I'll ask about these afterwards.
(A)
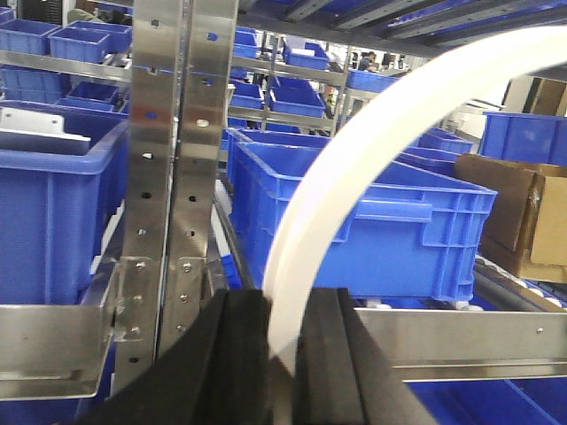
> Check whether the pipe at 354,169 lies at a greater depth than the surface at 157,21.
No.
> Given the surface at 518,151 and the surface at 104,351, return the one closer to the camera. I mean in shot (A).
That would be the surface at 104,351.
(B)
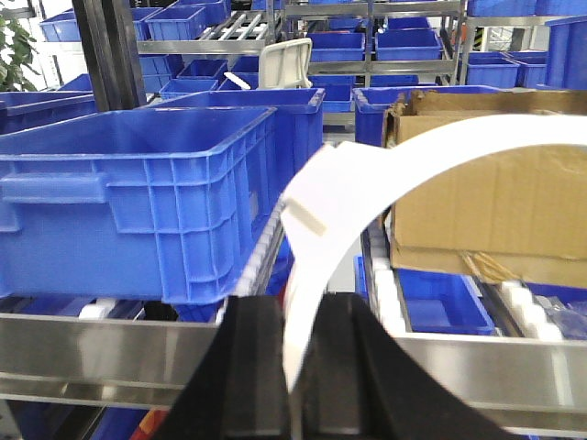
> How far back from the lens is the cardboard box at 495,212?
0.495 m from the camera.
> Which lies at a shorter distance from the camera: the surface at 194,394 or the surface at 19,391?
The surface at 194,394 is in front.
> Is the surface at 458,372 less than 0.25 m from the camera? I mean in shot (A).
No.
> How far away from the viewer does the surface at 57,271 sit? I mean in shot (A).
The camera is 0.435 m from the surface at 57,271.
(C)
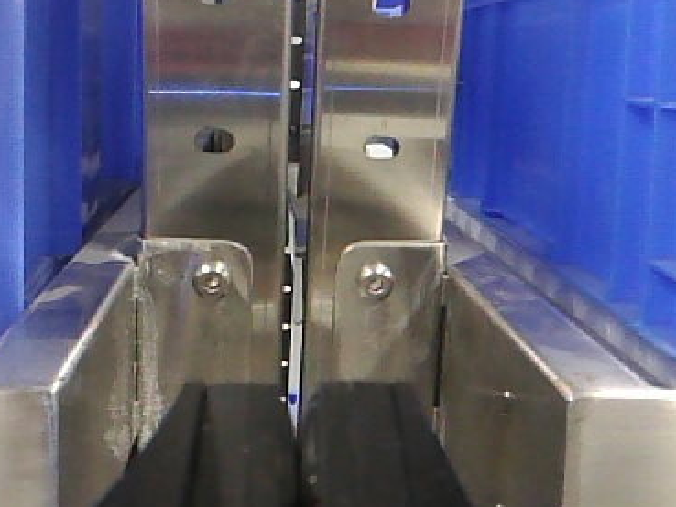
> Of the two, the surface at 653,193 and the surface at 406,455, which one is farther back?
The surface at 653,193.
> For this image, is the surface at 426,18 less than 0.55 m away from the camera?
Yes.
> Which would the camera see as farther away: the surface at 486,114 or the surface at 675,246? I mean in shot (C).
My answer is the surface at 486,114.
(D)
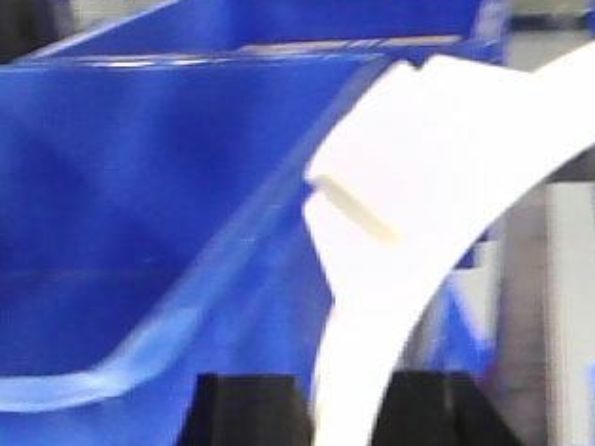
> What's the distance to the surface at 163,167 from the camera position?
Estimated at 0.663 m.
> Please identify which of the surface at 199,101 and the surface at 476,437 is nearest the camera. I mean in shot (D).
It's the surface at 476,437.
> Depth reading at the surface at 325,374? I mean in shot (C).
About 0.335 m from the camera.
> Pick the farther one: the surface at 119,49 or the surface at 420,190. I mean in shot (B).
It would be the surface at 119,49.
